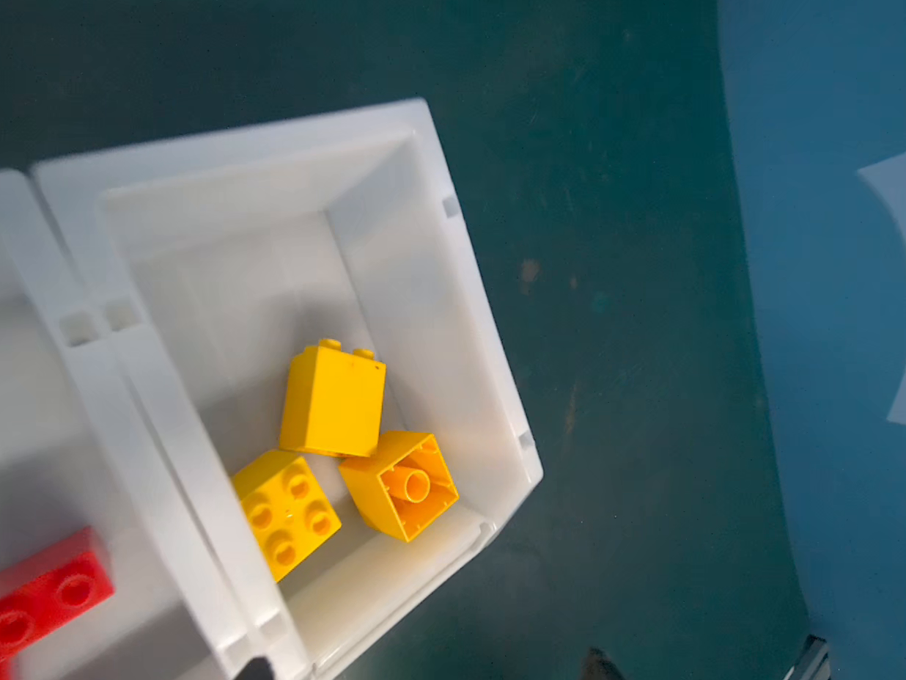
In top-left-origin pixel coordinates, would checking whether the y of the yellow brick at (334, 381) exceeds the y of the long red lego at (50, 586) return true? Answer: No
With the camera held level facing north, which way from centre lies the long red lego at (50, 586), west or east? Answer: West
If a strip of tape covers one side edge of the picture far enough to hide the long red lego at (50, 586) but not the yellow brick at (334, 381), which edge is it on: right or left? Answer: Left
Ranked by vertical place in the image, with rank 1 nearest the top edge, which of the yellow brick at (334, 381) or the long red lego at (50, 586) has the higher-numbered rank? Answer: The long red lego
